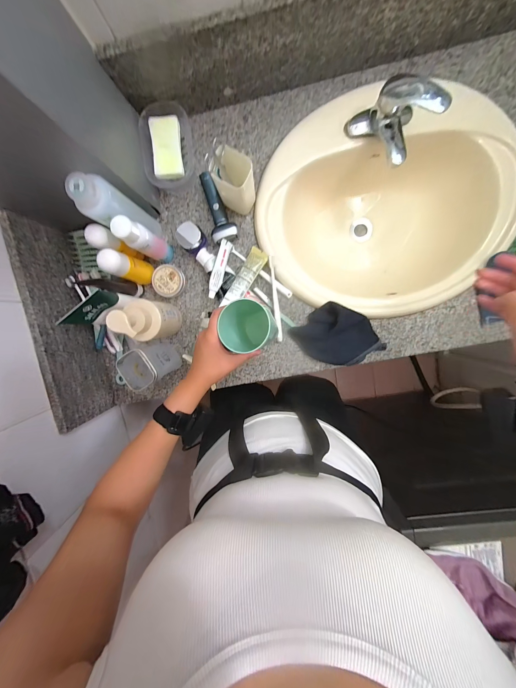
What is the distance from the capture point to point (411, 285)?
0.635 m

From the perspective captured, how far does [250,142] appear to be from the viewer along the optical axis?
527 mm

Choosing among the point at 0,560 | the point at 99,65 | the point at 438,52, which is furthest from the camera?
the point at 438,52

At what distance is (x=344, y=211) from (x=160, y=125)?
455 mm

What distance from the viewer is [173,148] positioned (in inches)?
19.43

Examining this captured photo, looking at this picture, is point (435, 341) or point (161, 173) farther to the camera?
point (435, 341)

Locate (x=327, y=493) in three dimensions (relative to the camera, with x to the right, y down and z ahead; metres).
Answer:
(0.087, 0.188, 0.311)

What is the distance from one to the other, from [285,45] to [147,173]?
325 millimetres

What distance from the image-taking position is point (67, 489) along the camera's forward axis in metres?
0.456

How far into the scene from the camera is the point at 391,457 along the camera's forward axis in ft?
3.263

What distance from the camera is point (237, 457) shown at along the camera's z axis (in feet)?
1.255

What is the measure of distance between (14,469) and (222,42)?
0.751 m

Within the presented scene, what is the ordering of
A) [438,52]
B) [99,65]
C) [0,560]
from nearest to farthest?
[0,560] → [99,65] → [438,52]

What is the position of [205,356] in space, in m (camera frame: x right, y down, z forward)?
(-0.085, 0.020, 0.400)

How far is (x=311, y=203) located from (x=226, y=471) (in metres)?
0.644

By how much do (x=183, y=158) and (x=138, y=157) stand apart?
9.0 cm

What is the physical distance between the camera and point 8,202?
434 millimetres

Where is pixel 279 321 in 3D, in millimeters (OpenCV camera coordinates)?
(47, -48, 551)

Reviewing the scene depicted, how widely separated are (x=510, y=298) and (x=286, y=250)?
37.5cm

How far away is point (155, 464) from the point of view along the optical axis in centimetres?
36.3

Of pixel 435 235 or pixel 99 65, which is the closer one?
pixel 99 65

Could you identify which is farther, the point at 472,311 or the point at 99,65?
the point at 472,311

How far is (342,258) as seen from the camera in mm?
702
